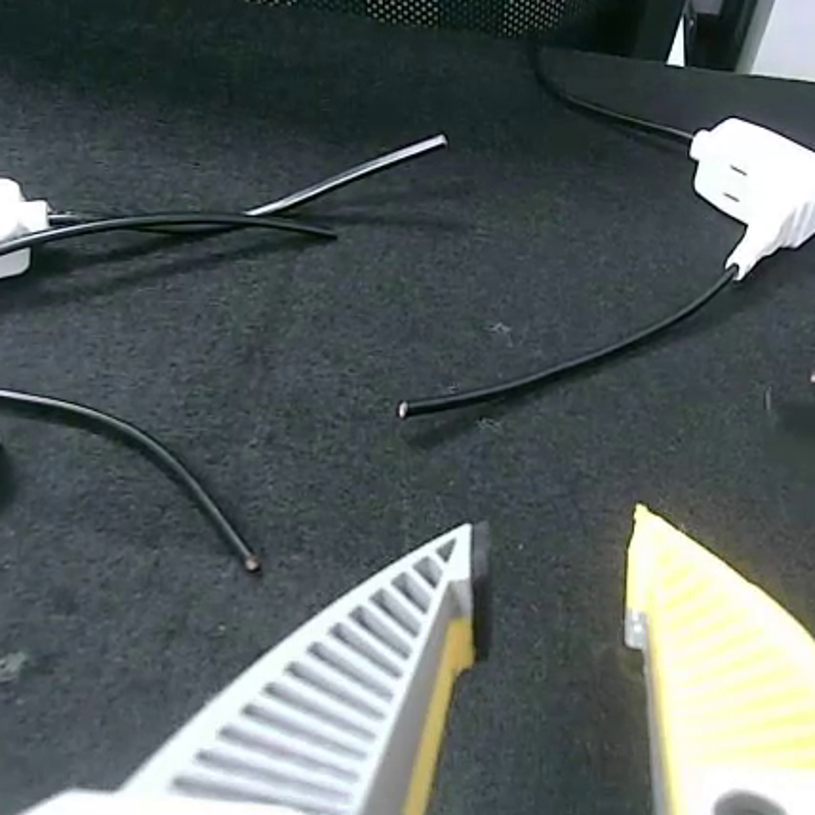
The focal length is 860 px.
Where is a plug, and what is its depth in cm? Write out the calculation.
Position in the image: (772, 183)
Edges: (739, 120), (797, 246)
Size in pixels = √((797 − 739)² + (246 − 120)²) = 139 px
Actual size ≈ 5.2 cm
Depth = focal length × actual size ÷ size in pixels = 860 × 5.2 ÷ 139 = 32.2 cm
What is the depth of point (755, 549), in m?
0.225
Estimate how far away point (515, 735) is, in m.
0.185
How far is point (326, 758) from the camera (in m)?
0.086
